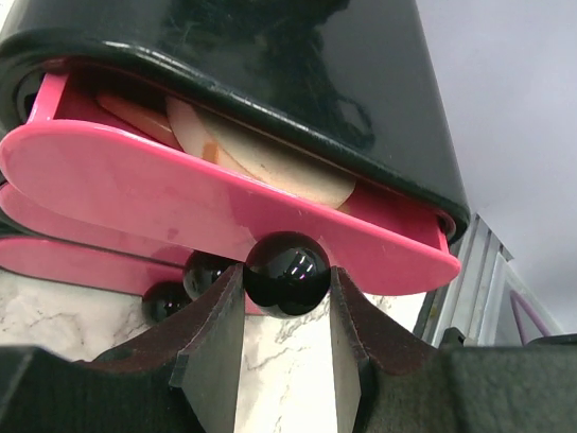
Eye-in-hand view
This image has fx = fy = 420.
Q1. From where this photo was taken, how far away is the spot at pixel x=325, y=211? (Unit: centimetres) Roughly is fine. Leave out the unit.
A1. 14

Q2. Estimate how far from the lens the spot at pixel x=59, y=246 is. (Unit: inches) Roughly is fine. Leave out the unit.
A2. 7

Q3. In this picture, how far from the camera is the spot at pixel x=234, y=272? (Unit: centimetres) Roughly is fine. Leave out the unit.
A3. 14

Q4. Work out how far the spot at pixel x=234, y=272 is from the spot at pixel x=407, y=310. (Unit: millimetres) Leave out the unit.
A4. 325

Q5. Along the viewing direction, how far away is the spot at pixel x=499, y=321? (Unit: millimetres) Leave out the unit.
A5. 514

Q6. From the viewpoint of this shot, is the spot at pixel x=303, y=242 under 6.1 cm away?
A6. No.

